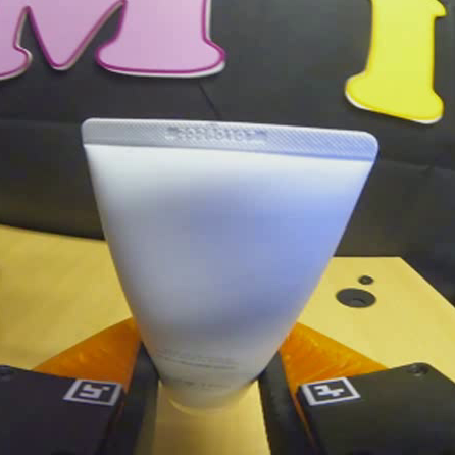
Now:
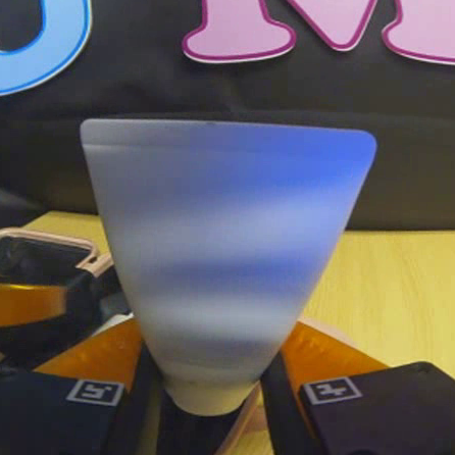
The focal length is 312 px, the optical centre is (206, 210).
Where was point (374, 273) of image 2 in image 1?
[76, 276]
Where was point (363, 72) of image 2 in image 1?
[75, 87]
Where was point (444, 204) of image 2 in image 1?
hidden
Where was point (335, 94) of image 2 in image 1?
[52, 103]
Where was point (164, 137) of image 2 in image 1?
moved
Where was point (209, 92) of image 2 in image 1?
out of view
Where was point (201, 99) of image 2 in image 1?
out of view
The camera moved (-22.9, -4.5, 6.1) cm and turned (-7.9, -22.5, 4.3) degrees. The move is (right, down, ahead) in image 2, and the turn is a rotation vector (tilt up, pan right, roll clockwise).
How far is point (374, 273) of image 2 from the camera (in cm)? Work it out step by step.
Match in image 1: (76, 276)
Lens distortion: too large to triangulate
Depth ≈ 35.2 cm
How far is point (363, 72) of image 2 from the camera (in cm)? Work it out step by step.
Match in image 1: (75, 87)
Lens distortion: too large to triangulate
Depth ≈ 29.2 cm
